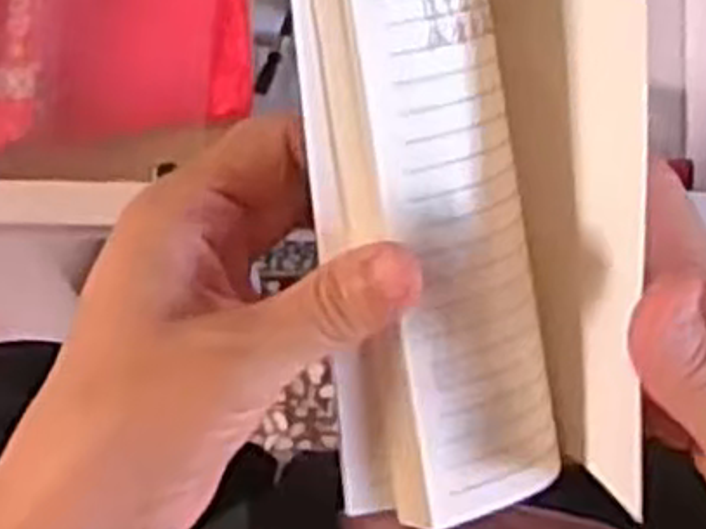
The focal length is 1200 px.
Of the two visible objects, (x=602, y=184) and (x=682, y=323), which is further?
(x=602, y=184)

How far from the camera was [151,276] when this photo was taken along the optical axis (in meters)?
0.341

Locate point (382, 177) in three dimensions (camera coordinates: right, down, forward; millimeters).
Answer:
(8, -24, 327)

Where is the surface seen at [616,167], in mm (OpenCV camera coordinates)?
(73, -27, 325)

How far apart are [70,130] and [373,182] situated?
0.202 meters

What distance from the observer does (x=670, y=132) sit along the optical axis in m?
0.532

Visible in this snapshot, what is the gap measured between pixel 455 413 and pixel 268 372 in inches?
2.25

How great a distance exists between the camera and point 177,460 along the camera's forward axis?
1.087 feet

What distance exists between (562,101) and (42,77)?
229 millimetres

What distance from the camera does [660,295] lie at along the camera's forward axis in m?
0.304

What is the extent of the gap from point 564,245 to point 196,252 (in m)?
0.109

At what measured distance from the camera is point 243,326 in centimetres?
32.9

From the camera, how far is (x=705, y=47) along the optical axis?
20.61 inches

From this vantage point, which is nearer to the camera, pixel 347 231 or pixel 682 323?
pixel 682 323

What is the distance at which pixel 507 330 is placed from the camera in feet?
1.152

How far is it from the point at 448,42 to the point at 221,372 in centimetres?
10.7

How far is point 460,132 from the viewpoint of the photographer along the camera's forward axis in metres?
0.333

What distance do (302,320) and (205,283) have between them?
0.033 metres

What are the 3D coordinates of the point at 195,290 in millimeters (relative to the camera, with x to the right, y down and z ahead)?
(-43, 7, 342)

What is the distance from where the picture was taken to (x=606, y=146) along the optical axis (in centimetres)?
33.1
